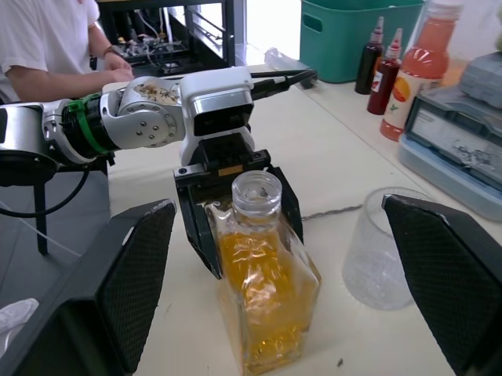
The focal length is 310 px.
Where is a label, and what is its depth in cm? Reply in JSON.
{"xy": [409, 85], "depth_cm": 45.0}
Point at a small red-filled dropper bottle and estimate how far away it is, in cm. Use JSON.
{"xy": [386, 74], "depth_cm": 52.2}
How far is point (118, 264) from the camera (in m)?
0.06
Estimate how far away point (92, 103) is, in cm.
28.6
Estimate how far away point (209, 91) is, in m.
0.20
